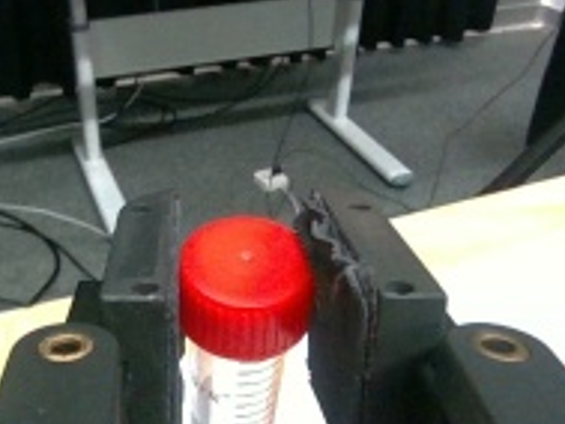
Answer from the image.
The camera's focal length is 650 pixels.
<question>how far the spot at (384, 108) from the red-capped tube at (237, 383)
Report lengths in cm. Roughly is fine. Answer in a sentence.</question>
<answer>The red-capped tube at (237, 383) lies at a distance from the spot at (384, 108) of about 211 cm.</answer>
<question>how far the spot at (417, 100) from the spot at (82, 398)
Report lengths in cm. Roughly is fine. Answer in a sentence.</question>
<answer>The spot at (82, 398) lies at a distance from the spot at (417, 100) of about 224 cm.</answer>
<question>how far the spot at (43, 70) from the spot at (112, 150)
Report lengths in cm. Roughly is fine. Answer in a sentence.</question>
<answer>The spot at (112, 150) lies at a distance from the spot at (43, 70) of about 45 cm.</answer>
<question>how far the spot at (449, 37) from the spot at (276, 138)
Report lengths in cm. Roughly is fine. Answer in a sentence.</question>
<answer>The spot at (276, 138) lies at a distance from the spot at (449, 37) of about 107 cm.</answer>
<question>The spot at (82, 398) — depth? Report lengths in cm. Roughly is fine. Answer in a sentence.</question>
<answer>From the viewpoint of this photo, the spot at (82, 398) is 6 cm away.</answer>
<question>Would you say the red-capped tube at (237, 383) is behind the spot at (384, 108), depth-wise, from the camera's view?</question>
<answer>No.</answer>
